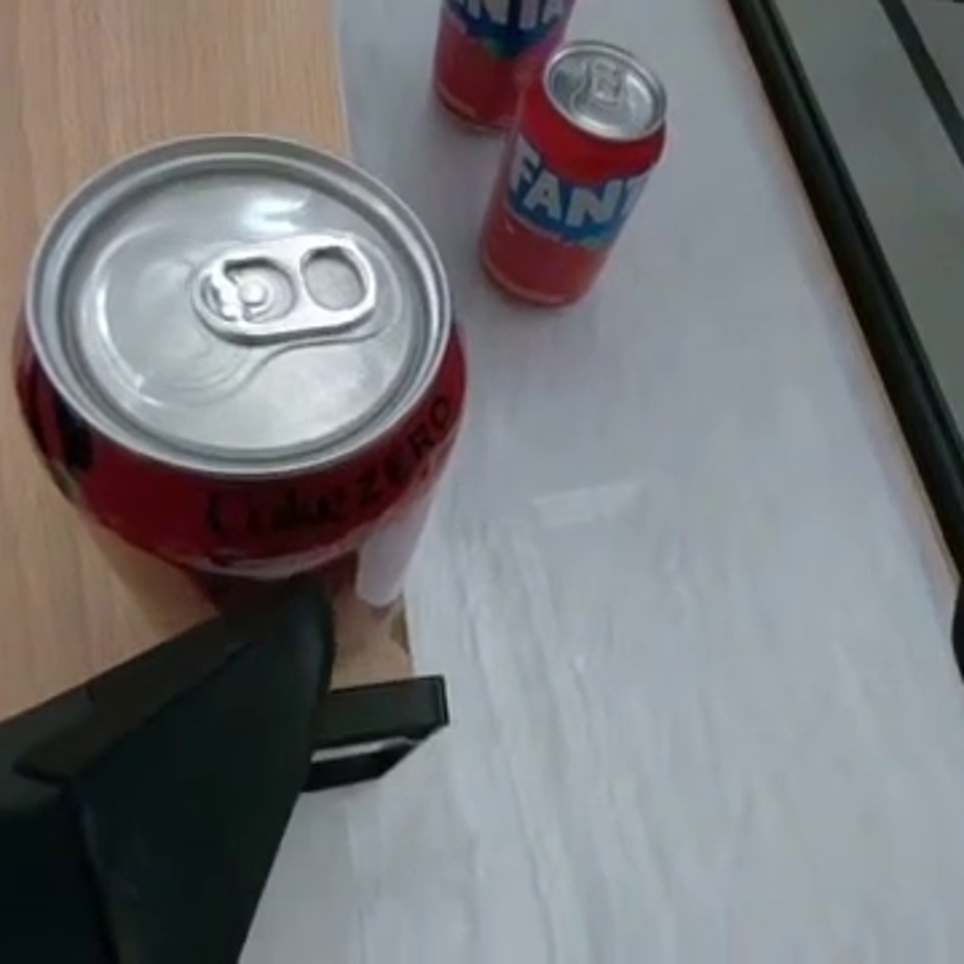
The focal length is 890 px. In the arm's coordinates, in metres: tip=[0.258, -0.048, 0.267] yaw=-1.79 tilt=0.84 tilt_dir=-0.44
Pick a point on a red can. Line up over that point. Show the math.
Red can: at (504, 62)
Going straight down, the gripper lands at: (434, 824)
Gap right in the picture ≈ 0.007 m
Gap up in the picture ≈ 0.370 m
Picture right, in the arm's axes = (cos(yaw), sin(yaw)) = (cos(-1.79), sin(-1.79)) = (-0.217, -0.976)
Picture up, in the arm's axes = (-sin(yaw), cos(yaw)) = (0.976, -0.217)
Move = gap right · picture right + gap up · picture up = 0.007 · (-0.217, -0.976) + 0.370 · (0.976, -0.217) = (0.360, -0.087) m
Target = tip + move = (0.258, -0.048) + (0.360, -0.087) = (0.618, -0.135) m
Length of the move = √(0.360² + (-0.087)²) = 0.370 m
Lined up before the move (within 0.02 m)? 0.370 ≥ 0.02, so no
